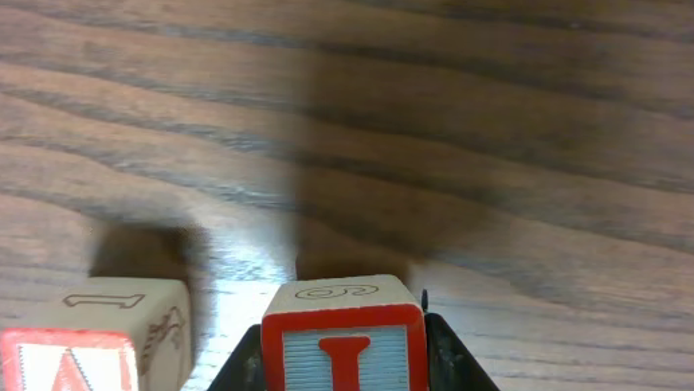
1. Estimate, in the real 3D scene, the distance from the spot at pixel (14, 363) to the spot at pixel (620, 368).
Roughly 149 millimetres.
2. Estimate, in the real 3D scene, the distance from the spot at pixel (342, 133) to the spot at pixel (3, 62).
Roughly 90 millimetres.
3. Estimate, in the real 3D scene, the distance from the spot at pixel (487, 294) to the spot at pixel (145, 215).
Roughly 93 millimetres.
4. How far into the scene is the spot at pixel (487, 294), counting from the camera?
Roughly 115 millimetres.
